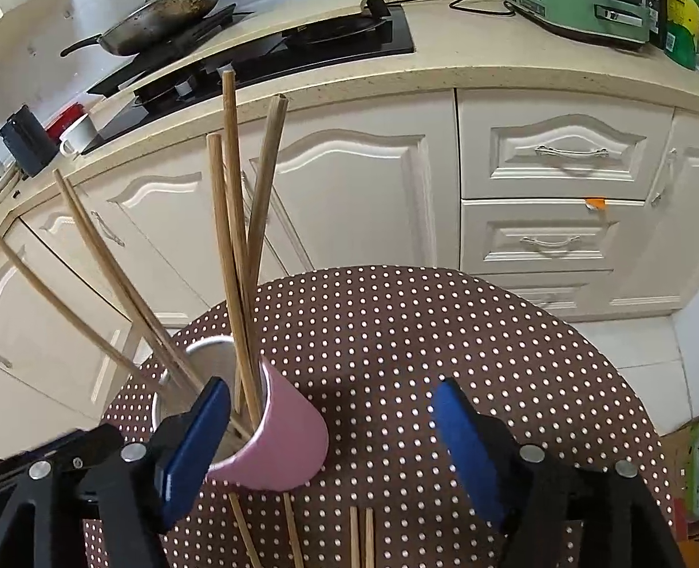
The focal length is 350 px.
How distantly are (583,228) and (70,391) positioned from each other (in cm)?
150.7

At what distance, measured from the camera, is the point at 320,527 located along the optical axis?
208 millimetres

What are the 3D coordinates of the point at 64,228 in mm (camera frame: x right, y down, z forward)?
(-796, -163, 745)

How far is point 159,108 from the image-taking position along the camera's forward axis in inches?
22.58

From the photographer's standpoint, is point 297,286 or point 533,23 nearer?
point 297,286

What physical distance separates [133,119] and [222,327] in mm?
593

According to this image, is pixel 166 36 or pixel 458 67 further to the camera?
pixel 166 36

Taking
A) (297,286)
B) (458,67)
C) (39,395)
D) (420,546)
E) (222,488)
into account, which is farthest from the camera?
(39,395)

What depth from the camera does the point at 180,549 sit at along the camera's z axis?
206 mm

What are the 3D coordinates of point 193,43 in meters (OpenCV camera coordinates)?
(-0.301, -0.482, 0.530)

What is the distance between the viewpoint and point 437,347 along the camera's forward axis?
0.273 m

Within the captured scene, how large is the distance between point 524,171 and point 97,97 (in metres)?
1.443

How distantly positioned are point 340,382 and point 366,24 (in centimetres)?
65.1

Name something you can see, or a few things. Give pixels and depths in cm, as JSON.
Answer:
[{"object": "pink cup", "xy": [289, 444], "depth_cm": 18.5}, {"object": "polka-dot round table", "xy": [447, 355], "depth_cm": 26.7}]

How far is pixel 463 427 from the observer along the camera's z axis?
0.088 metres

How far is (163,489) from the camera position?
6.0 centimetres

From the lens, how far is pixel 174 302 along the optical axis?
1029mm

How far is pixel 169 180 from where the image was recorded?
0.608m
